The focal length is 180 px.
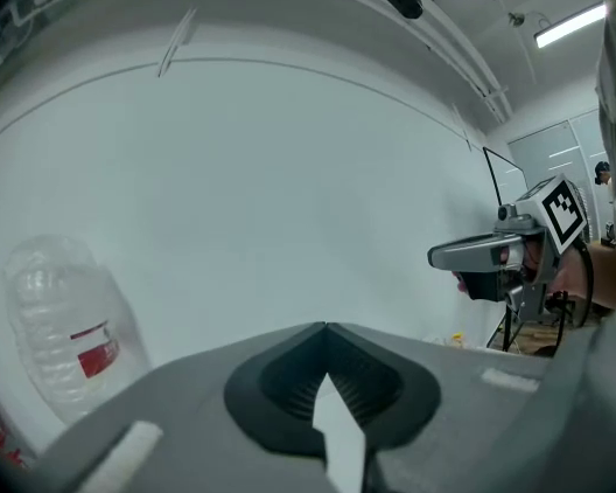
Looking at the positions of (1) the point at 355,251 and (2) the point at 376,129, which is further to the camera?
(2) the point at 376,129

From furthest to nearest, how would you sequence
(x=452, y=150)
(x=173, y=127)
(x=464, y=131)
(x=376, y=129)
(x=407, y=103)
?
1. (x=464, y=131)
2. (x=452, y=150)
3. (x=407, y=103)
4. (x=376, y=129)
5. (x=173, y=127)

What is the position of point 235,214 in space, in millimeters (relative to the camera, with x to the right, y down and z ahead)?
(-221, -95, 509)

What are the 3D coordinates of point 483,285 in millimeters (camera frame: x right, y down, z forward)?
(216, 53, 157)

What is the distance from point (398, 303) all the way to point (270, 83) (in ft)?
3.576

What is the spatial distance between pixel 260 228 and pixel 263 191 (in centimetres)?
12.2

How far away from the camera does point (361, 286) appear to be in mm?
630

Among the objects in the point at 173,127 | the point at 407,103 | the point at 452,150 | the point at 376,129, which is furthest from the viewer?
the point at 452,150

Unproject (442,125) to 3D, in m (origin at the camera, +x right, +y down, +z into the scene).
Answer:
(1.106, -0.996, 1.022)

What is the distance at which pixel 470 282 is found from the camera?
0.165 meters

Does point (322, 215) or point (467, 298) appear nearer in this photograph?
point (322, 215)

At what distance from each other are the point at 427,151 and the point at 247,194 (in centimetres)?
109.3

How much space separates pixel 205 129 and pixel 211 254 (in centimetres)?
42.1

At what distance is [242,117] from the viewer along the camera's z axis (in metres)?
0.526

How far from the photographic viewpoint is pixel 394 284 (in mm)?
686

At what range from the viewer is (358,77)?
741 mm

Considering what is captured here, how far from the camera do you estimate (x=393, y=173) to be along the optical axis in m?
0.739

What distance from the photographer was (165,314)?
1.380 ft

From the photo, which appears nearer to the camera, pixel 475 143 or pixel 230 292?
pixel 230 292

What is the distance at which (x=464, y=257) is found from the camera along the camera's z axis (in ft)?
0.473

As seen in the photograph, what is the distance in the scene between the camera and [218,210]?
19.43 inches

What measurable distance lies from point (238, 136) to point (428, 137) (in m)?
1.184

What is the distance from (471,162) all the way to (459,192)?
608 millimetres
